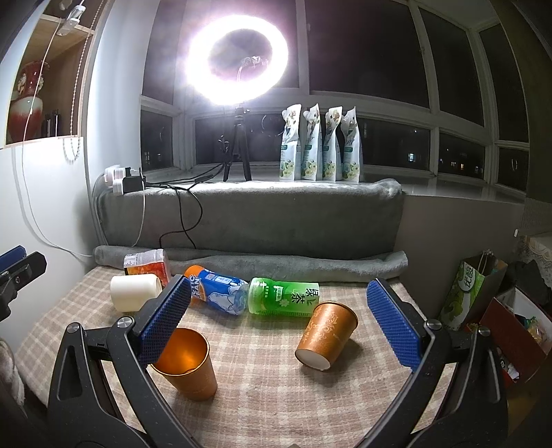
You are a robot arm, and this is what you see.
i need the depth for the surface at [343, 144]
About 0.595 meters
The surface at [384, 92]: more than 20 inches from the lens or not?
Yes
